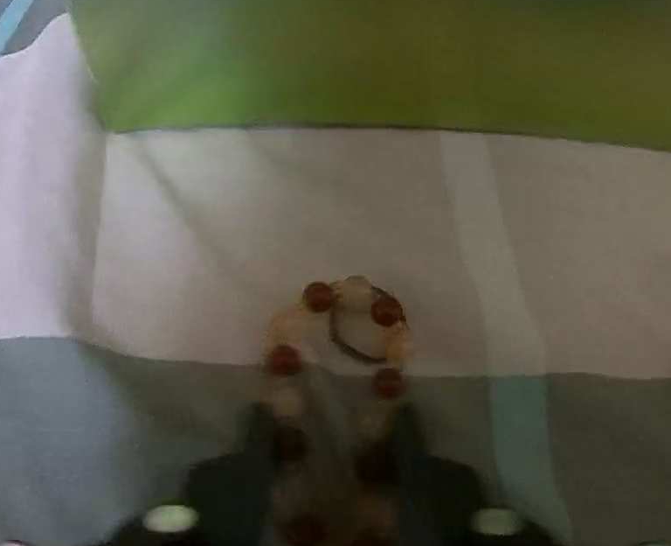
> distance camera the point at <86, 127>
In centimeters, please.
16.4 cm
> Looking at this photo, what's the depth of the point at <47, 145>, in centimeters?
16.0 cm
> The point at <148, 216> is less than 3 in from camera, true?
no
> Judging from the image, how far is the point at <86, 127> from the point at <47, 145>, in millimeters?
15 mm
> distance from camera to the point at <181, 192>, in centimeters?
15.5 cm
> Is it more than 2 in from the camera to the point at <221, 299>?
yes
